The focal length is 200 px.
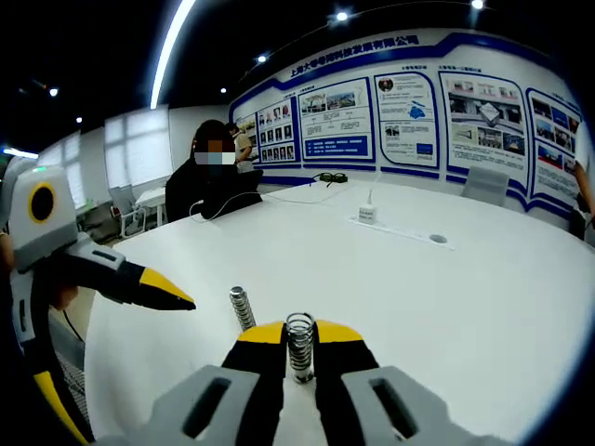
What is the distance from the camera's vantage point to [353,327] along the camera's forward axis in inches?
6.92

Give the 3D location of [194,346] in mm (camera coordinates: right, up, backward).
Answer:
(-110, -120, -153)

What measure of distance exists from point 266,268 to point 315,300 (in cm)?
10.4

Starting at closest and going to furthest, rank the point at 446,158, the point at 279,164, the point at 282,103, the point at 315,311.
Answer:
the point at 315,311
the point at 446,158
the point at 282,103
the point at 279,164

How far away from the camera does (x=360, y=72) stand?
1694 mm

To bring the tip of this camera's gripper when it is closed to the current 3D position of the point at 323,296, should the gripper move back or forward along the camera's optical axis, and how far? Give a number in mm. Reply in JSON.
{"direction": "forward", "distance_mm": 100}

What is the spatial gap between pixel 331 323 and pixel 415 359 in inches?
4.33

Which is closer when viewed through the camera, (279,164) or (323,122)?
(323,122)

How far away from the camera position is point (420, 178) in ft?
5.741

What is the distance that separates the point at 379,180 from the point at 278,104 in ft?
7.099

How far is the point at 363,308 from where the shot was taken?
20.0 centimetres

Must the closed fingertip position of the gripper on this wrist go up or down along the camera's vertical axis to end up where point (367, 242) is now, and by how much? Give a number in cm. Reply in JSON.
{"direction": "up", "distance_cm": 3.8}

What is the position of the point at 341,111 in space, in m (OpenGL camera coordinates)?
(0.513, 1.502, -2.113)

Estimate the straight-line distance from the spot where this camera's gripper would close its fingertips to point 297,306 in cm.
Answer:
9.2

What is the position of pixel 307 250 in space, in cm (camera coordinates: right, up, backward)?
(1.1, -3.6, -33.9)

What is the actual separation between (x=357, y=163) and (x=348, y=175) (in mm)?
222

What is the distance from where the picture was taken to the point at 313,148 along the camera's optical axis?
2.673m

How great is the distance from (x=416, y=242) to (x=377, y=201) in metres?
0.315

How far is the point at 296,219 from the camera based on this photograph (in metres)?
0.495

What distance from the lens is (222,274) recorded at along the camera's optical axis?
282 millimetres

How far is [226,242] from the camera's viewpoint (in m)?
0.399

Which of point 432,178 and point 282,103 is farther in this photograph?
point 282,103

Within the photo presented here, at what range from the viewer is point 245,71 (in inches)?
116.15

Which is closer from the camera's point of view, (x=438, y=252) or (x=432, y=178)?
(x=438, y=252)

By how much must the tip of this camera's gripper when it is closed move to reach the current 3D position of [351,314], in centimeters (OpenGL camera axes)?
(5.1, -3.0, -6.7)

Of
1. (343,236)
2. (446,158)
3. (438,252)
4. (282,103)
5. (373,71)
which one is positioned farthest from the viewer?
(282,103)

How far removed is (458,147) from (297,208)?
1848 millimetres
